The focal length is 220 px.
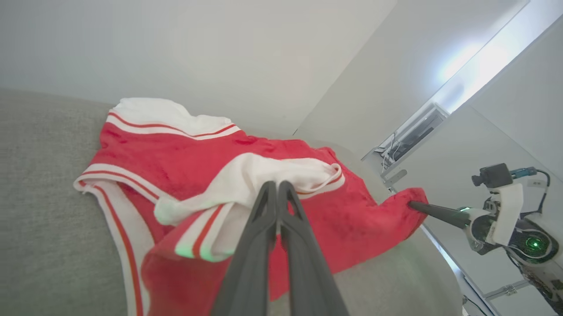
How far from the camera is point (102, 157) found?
0.193 m

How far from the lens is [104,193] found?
172 mm

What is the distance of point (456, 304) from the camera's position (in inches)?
14.91

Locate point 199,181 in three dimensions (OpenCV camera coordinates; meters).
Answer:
(-0.086, 0.031, 0.229)

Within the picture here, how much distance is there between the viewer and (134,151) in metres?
0.214

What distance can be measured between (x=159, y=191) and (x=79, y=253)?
0.071m

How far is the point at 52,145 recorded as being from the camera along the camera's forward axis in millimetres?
181

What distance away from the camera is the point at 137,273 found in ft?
0.482

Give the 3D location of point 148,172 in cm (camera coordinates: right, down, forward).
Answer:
(-12.6, 1.9, 20.5)

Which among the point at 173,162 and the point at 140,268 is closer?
the point at 140,268

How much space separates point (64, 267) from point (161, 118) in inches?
7.04

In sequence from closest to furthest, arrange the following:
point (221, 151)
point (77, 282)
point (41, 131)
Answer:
point (77, 282), point (41, 131), point (221, 151)

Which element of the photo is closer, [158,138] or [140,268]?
[140,268]

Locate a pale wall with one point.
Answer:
[220,52]

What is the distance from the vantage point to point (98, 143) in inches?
8.15

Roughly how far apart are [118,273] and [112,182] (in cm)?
7.7

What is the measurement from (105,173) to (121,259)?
7.7cm

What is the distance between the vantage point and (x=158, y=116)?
0.263m
